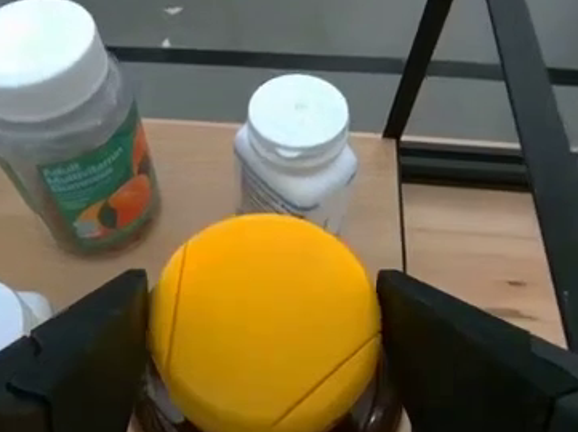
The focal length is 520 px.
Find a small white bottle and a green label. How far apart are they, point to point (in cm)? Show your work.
Small white bottle: at (295, 156), depth ≈ 19.5 cm
Green label: at (100, 183), depth ≈ 21.7 cm
Difference in the image plane ≈ 7.8 cm
Depth difference = 21.7 - 19.5 = 2.2 cm
Distance = √(difference in the image plane² + depth difference²) = √(7.8² + 2.2²) = 8.1 cm
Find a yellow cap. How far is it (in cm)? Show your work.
Location: (263, 333)
Edge pixels: (149, 332), (378, 332)
Size in pixels = 378 - 149 = 229 px
Actual size ≈ 4.3 cm
Depth = focal length × actual size / size in pixels = 520 × 4.3 / 229 = 9.8 cm
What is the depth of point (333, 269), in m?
0.101
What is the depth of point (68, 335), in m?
0.074
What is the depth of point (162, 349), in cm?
9.6
